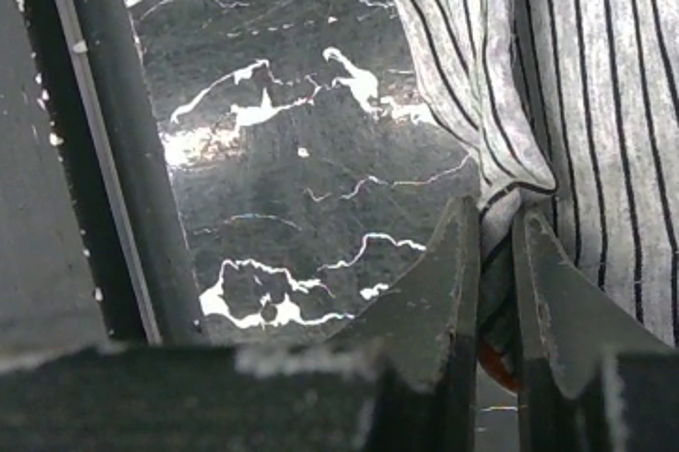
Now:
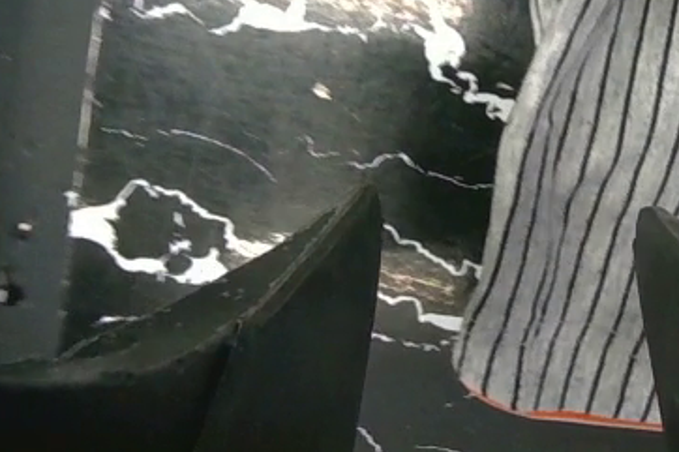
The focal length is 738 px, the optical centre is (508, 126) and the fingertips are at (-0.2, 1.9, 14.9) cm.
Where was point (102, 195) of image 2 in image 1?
[211, 279]
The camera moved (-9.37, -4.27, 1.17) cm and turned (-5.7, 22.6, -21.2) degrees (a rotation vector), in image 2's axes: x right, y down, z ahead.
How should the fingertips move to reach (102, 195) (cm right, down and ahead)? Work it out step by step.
Match in image 1: (211, 279)
Lens distortion: small
Without the rotation = (211, 279) rotated by (5.7, -22.6, 21.2) degrees = (-242, 23)
Parallax in x = -242 - 102 = -344 px
Pixels from centre = -242 - 508 = -750 px
Depth = (focal length · move right - pixels from centre · move ahead) / parallax = (738 · (-9.37) - (-750) · 1.17) / (-344) = (-6915.06 - (-877.5)) / (-344) = -6037.56 / (-344) = 17.6 cm
Right of the camera = (x - centre x) · depth / focal length = (102 - 508) · 17.6 / 738 = -9.7 cm
Down from the camera = (y - centre y) · depth / focal length = (195 - 126) · 17.6 / 738 = 1.6 cm
Offset = (right, down, depth) - fingertips = (-9.7, 1.6, 17.6) - (-0.2, 1.9, 14.9) = (-9.5, -0.3, 2.7) cm
Between the fingers? no
